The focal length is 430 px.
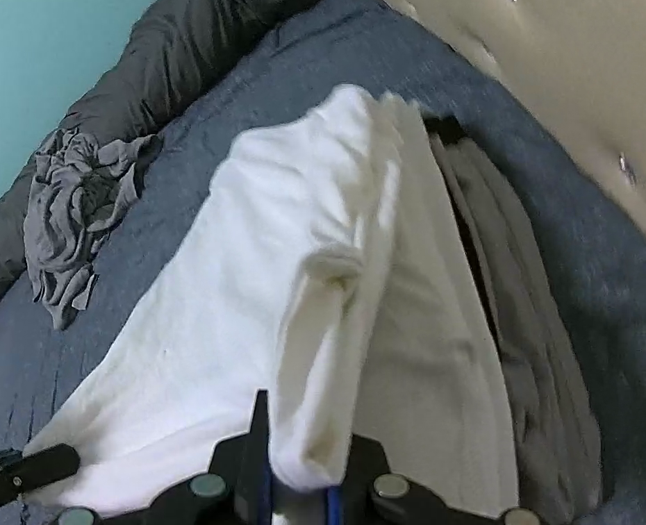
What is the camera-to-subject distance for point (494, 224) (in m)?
0.259

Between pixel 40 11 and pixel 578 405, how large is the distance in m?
1.407

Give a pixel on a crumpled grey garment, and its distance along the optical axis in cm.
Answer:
(76, 208), 81.6 cm

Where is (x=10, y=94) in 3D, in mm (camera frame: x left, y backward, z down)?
(973, -1015, -563)

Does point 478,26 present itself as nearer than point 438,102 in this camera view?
Yes

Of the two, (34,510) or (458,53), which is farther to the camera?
(34,510)

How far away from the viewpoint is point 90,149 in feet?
3.101

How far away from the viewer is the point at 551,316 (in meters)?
0.222

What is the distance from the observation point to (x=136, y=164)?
89.4 cm

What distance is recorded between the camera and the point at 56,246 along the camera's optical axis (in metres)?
0.838

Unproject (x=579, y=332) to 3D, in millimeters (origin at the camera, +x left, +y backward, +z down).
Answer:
(-151, -216, 38)

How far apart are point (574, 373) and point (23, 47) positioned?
56.81 inches

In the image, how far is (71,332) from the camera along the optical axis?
0.758 m

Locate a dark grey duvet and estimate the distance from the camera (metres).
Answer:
[187, 28], 0.797 metres

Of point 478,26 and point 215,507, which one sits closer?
point 215,507

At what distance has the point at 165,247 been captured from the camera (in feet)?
2.188

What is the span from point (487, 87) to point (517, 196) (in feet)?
0.450

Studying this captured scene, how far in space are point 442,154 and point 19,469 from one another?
0.336 meters

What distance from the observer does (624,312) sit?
202mm
